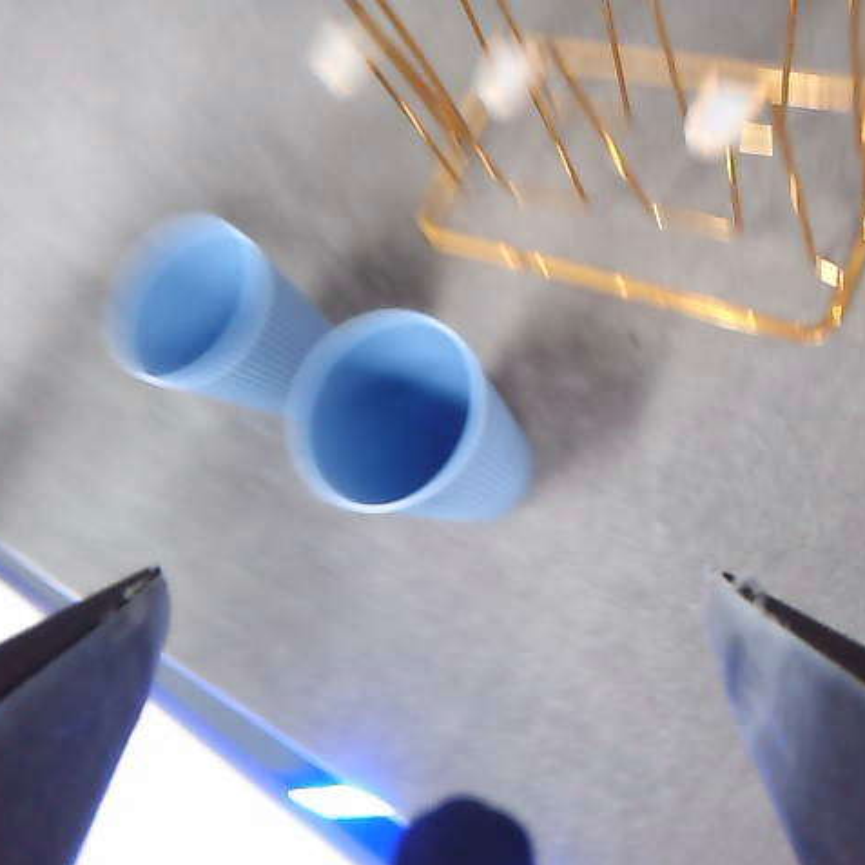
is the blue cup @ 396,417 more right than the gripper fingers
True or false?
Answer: false
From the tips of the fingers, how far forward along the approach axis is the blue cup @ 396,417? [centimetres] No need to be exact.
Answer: 25 centimetres
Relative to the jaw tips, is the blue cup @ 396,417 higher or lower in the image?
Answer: higher
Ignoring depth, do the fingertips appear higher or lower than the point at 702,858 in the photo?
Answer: higher
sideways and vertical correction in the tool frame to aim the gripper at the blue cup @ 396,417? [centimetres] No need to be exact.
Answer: left by 3 centimetres; down by 6 centimetres
